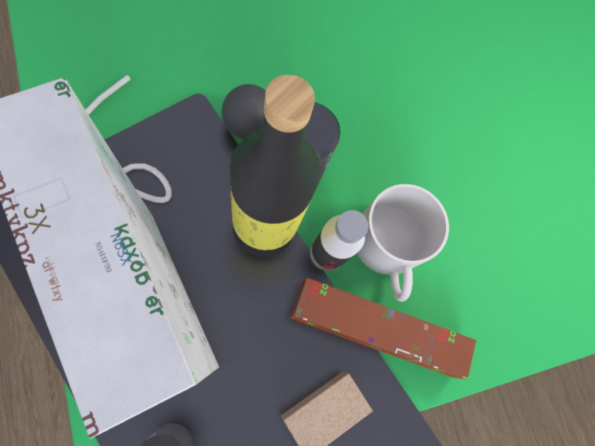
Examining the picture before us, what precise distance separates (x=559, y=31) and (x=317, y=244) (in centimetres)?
52.8

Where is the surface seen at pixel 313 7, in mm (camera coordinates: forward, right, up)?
(664, 23, 308)

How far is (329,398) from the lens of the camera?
490 mm

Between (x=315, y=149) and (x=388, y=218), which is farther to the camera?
(x=388, y=218)

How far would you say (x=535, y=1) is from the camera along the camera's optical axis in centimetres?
71.7

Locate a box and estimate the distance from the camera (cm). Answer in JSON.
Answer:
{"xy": [95, 262], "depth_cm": 24.7}

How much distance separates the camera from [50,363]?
43.20 inches

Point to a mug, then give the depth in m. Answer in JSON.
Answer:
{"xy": [403, 233], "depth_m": 0.585}

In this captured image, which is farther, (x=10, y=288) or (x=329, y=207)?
(x=10, y=288)

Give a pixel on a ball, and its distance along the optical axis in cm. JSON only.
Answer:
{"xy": [244, 109], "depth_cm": 53.6}

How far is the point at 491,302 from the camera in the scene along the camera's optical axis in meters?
0.579

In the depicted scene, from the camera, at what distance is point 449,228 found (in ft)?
1.964

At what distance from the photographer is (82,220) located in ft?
0.827

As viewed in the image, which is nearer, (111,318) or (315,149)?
(111,318)

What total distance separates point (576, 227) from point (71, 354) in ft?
2.046

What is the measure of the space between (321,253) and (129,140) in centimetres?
27.8

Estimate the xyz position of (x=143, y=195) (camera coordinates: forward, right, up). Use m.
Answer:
(0.553, -0.182, 0.033)

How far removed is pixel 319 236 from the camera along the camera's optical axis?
0.504 m

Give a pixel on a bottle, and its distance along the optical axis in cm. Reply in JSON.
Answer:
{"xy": [339, 240], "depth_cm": 45.8}

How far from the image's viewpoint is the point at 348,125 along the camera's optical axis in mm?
621

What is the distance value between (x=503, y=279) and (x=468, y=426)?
753 millimetres
